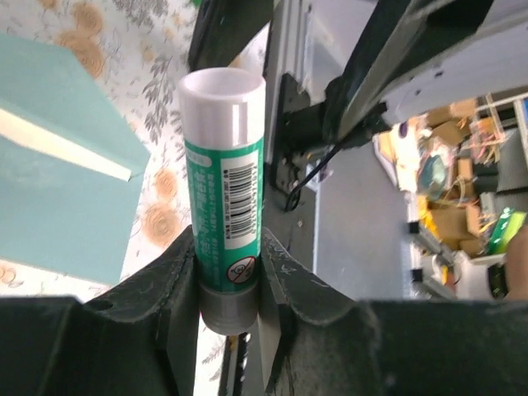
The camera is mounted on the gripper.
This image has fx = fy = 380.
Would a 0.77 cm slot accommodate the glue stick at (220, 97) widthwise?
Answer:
No
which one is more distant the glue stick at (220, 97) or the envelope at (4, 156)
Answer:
The envelope
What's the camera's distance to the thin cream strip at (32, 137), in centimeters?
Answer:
29.4 cm
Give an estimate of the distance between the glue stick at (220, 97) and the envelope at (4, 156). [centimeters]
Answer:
25.7 cm
